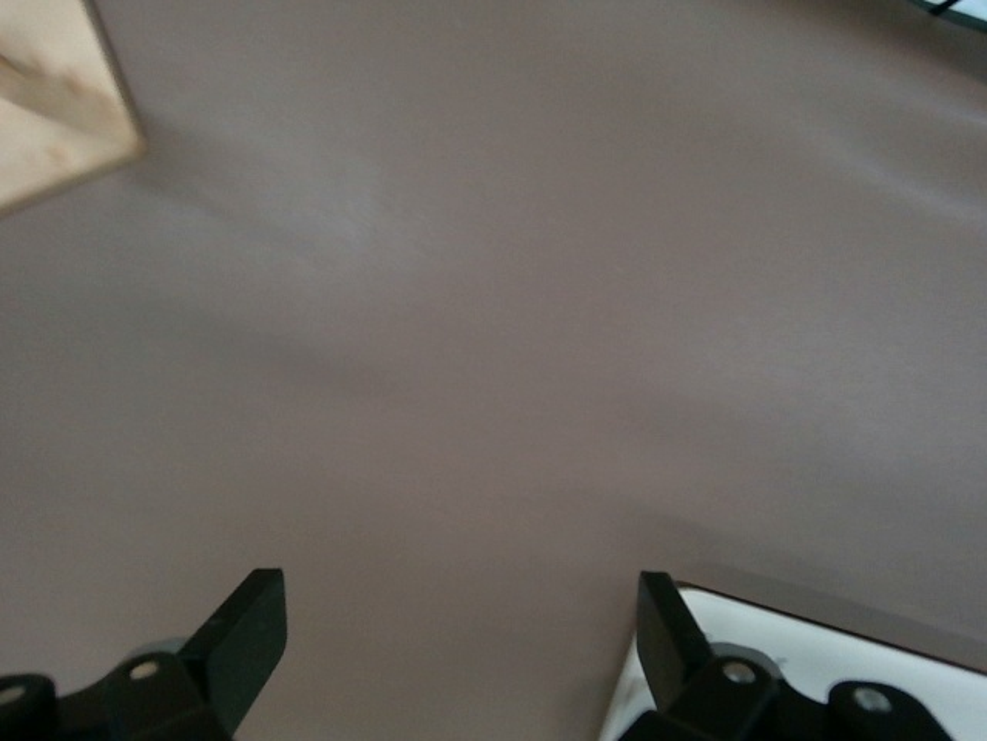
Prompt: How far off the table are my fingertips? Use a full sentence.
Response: The fingertips are 29.6 centimetres off the table.

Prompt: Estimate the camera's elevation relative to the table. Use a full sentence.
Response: The lens's height over the table is 45.2 centimetres.

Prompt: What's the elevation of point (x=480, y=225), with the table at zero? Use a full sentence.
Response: Measured up from the table, point (x=480, y=225) is at 0.0 centimetres.

